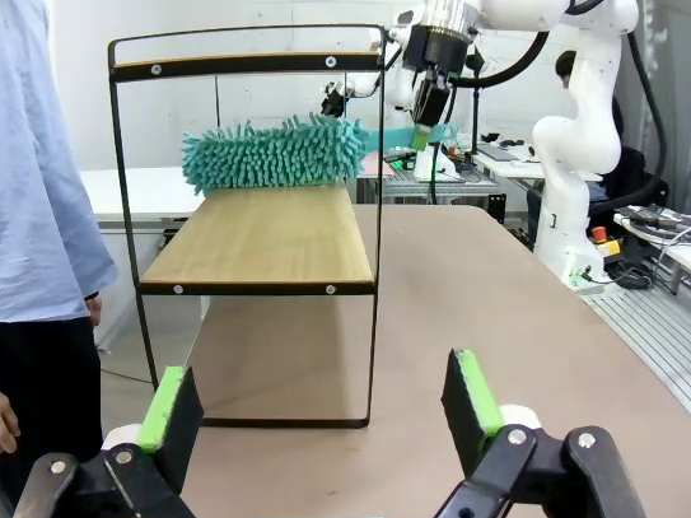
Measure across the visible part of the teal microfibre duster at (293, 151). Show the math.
Real size: about 27.1 cm
Edges: (184, 159), (365, 146)
Size in the image = sqrt((365 - 184)^2 + (159 - 146)^2) = 181 px
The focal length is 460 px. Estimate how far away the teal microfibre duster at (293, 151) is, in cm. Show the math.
Depth = focal length * real size / size in the image = 460 * 27.1 / 181 = 68.9 cm
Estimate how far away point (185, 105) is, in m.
3.526
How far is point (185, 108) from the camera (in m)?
3.534
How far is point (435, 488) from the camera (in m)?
0.344
